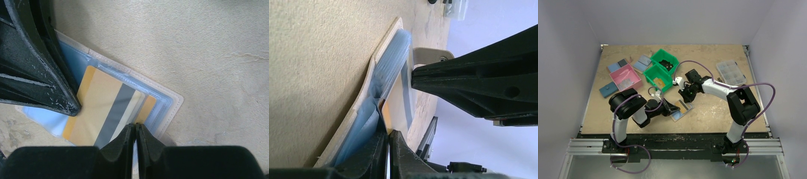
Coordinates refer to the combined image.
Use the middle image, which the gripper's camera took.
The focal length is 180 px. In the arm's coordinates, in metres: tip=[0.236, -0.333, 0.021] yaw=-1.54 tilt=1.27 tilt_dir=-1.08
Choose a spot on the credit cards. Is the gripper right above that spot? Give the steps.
Credit cards: pixel (385, 111)
Going straight down, the gripper lands at: (389, 132)
Offset right in the image ≈ -0.005 m
Offset up in the image ≈ 0.022 m
Image right, in the arm's axes = (cos(yaw), sin(yaw)) = (cos(-1.54), sin(-1.54)) = (0.031, -1.000)
Image up, in the arm's axes = (-sin(yaw), cos(yaw)) = (1.000, 0.031)
Move = offset right * image right + offset up * image up = -0.005 * (0.031, -1.000) + 0.022 * (1.000, 0.031) = (0.022, 0.006) m
New position = tip + move = (0.236, -0.333) + (0.022, 0.006) = (0.258, -0.327) m
Length of the move = sqrt(0.022^2 + 0.006^2) = 0.023 m
Lined up (within 0.02 m)? 0.023 >= 0.02, so no
